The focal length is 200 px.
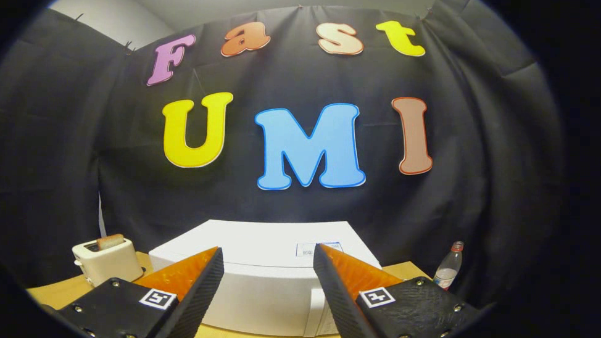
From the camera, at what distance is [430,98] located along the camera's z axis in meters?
0.60

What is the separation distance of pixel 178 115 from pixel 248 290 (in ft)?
2.34

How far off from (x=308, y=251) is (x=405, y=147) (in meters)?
0.48

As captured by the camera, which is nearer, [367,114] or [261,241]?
[261,241]

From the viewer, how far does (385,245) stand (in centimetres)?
60.2

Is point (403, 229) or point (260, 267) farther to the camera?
point (403, 229)

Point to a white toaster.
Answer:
(107, 259)

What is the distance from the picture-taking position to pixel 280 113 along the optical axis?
2.029 ft

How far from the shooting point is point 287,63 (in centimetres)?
64.1

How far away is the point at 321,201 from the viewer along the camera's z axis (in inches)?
23.73

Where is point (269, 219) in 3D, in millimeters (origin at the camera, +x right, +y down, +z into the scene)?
(-92, 180, 608)

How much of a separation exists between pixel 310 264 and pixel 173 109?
0.76 meters

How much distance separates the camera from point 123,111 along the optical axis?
2.103 feet

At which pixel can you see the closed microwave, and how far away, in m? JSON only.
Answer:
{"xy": [264, 284], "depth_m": 0.250}

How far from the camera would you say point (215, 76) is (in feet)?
2.14

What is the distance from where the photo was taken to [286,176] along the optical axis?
0.61m

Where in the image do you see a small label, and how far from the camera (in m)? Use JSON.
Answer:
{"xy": [307, 251], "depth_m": 0.339}

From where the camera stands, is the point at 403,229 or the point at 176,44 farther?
the point at 176,44

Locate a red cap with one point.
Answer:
(458, 247)

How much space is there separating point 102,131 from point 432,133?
1.44 metres

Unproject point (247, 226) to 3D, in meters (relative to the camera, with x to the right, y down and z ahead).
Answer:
(-0.132, 0.171, 0.487)
